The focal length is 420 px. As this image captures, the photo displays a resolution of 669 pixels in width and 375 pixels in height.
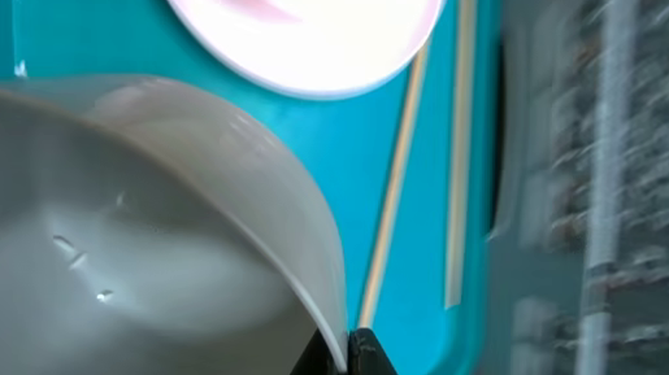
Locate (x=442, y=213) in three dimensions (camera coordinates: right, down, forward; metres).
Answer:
(0.080, 0.019, 0.309)

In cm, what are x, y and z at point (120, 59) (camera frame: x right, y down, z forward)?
(-11.4, -6.9, 22.9)

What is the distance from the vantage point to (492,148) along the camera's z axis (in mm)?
307

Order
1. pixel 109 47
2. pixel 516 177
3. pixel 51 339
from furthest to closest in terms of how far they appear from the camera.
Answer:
pixel 516 177
pixel 109 47
pixel 51 339

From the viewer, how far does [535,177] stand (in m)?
0.275

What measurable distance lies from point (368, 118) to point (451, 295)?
0.484 feet

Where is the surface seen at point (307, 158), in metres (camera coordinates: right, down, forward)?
(-0.017, -0.018, 0.270)

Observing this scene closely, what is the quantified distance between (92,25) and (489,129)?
256 millimetres

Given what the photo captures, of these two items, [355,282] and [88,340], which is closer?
[88,340]

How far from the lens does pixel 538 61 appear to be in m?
0.275

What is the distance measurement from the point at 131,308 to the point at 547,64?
0.271 m

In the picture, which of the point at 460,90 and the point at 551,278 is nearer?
the point at 551,278

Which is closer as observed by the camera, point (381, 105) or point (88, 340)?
point (88, 340)

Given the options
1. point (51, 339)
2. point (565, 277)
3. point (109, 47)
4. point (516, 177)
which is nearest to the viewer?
point (51, 339)

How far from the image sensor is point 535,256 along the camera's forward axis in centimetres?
27.3

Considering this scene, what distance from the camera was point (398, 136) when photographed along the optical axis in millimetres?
292

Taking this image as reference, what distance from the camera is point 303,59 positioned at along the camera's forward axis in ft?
0.833

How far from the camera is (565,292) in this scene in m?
0.252

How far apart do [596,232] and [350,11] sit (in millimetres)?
189

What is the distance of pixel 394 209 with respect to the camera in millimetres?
294

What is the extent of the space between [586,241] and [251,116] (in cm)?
21.0

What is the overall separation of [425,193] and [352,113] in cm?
7.9

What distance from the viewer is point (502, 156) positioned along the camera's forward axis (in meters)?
0.302
